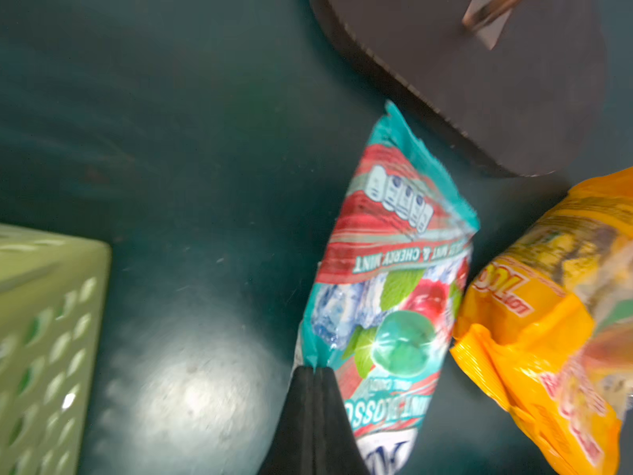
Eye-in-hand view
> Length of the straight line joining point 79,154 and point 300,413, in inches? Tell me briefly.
Approximately 5.5 in.
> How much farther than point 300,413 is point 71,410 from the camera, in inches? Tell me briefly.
Something like 1.7 in.
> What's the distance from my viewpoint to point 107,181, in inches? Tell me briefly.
Around 4.9 in.
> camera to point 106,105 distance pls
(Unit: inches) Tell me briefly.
Estimated at 4.7 in.
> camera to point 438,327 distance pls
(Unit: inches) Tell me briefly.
Maybe 5.2 in.
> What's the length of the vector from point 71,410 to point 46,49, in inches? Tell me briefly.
5.7 in or so.
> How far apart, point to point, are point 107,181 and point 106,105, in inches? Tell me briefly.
approx 1.3 in
